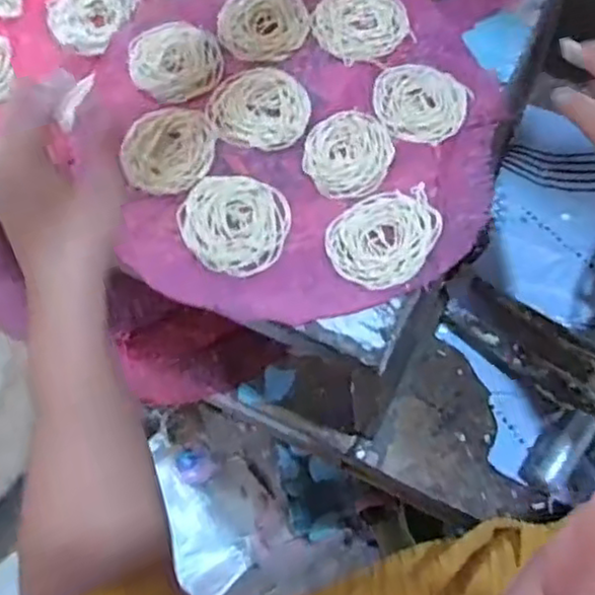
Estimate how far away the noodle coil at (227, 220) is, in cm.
50.6
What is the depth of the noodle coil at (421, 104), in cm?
55.7
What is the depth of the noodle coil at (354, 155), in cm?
53.1
